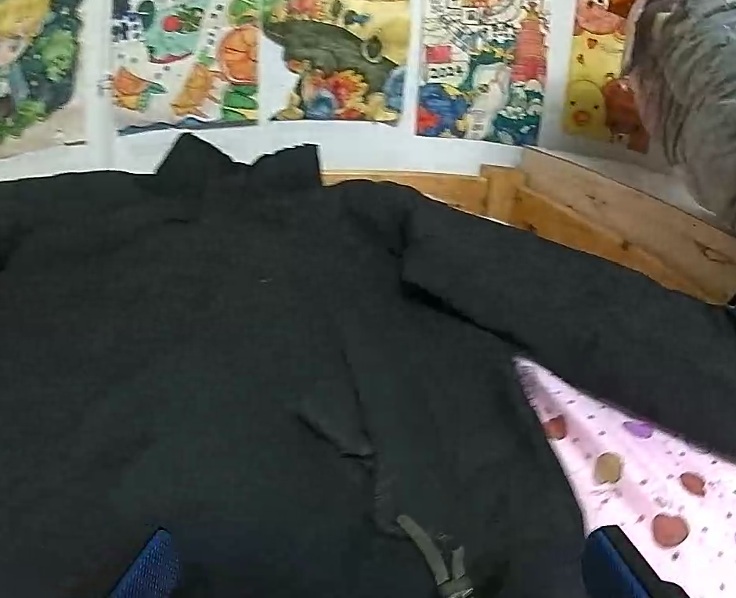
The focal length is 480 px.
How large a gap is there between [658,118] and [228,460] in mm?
600

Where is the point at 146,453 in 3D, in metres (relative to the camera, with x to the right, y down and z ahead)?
(-0.088, 0.058, 0.169)

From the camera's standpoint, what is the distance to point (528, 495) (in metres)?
0.191

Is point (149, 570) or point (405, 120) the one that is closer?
point (149, 570)

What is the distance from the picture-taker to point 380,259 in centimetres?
45.4

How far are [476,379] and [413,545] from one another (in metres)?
0.131

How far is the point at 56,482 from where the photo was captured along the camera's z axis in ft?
0.494

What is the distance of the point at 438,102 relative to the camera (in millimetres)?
839

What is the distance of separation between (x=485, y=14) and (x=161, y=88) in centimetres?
58.7

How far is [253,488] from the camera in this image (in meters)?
0.164

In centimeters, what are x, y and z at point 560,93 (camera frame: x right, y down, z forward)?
(37.7, -43.1, 86.1)

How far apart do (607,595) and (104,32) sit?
0.951 meters

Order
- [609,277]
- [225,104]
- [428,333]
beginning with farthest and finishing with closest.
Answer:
1. [225,104]
2. [609,277]
3. [428,333]

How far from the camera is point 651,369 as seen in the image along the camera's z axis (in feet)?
0.851

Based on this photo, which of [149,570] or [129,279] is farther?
[129,279]

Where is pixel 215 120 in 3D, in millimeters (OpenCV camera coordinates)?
(-263, -323, 782)

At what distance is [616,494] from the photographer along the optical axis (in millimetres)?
193

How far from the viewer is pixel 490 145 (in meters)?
0.888

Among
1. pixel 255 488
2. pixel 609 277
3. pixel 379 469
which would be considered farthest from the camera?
pixel 609 277

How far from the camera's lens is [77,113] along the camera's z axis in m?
0.713

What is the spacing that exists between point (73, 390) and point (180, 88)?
70.3 centimetres

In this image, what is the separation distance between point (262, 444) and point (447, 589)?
94 millimetres

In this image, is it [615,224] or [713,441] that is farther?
[615,224]
